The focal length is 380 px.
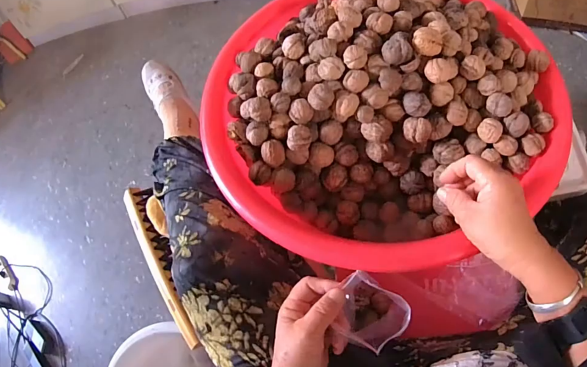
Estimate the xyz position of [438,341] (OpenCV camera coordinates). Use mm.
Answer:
(203, 237, 491)

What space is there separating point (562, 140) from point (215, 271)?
1.577ft

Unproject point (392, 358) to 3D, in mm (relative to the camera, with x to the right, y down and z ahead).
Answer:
(114, 221, 427)

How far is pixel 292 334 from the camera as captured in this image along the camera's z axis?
0.375 m

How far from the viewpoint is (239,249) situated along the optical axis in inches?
19.56

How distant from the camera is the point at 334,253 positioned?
0.414 meters

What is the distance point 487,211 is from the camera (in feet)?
1.048

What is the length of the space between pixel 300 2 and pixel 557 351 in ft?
2.087

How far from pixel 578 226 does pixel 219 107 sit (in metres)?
0.590

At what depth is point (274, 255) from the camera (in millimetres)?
537

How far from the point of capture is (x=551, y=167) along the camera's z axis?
0.391 metres

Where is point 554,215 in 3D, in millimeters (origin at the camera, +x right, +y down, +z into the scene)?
(515, 62, 617)

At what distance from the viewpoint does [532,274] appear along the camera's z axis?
11.35 inches

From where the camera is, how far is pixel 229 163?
479 mm

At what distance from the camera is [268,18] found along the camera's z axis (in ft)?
1.919
